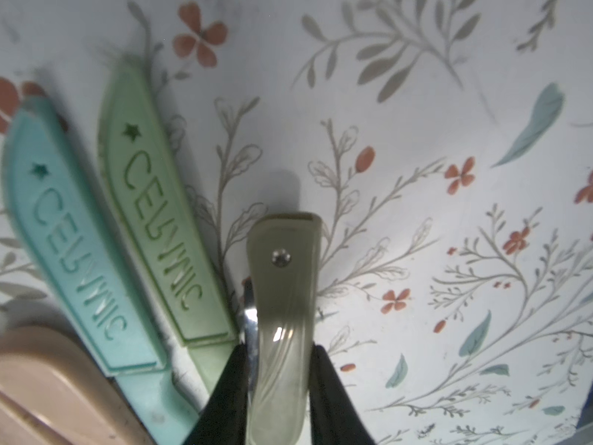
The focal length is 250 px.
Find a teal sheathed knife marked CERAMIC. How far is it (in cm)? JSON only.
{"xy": [57, 220], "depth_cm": 6.7}
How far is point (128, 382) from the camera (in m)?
0.094
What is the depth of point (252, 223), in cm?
8.3
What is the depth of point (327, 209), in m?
0.086
